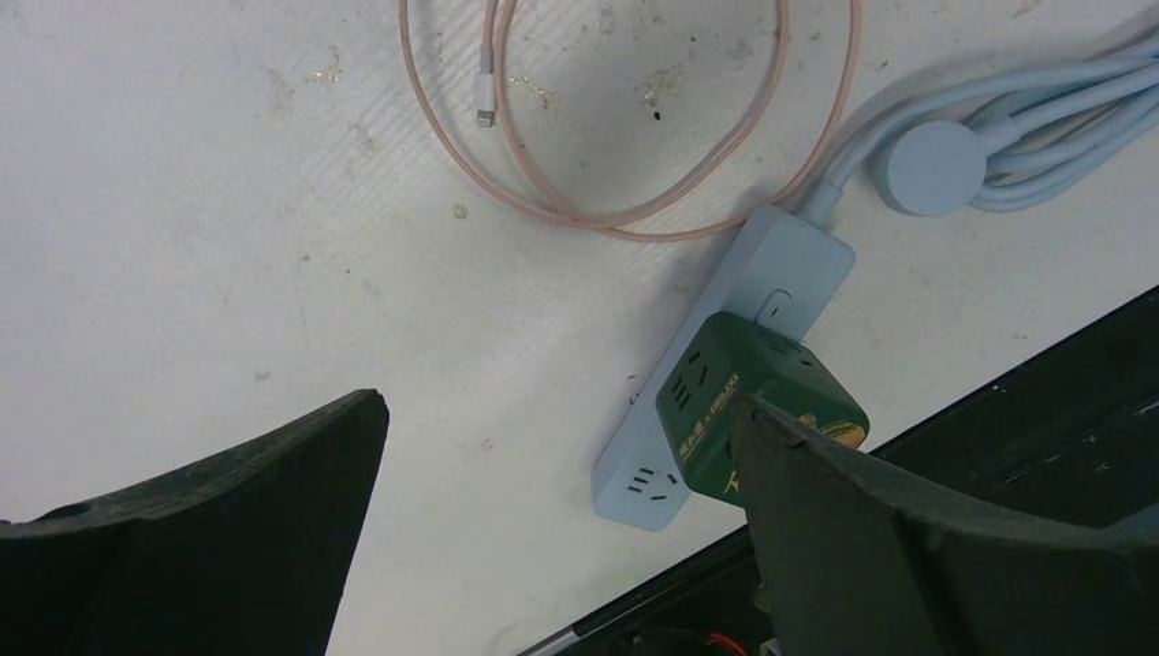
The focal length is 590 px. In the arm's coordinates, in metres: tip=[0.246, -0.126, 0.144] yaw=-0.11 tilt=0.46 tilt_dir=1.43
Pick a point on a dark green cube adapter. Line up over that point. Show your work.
Dark green cube adapter: pixel (742, 361)
Spot straight below the gripper: (563, 250)
Offset right in the image ≈ 0.067 m
Offset up in the image ≈ -0.021 m
Image right, in the arm's axes = (cos(yaw), sin(yaw)) = (cos(-0.11), sin(-0.11)) = (0.994, -0.110)
Image up, in the arm's axes = (-sin(yaw), cos(yaw)) = (0.110, 0.994)
Move = offset right × image right + offset up × image up = 0.067 × (0.994, -0.110) + (-0.021) × (0.110, 0.994) = (0.064, -0.028) m
New position = tip + move = (0.246, -0.126) + (0.064, -0.028) = (0.310, -0.154) m
Distance to move = √(0.064² + (-0.028)²) = 0.070 m
Lined up before the move (within 0.02 m)? 0.070 ≥ 0.02, so no
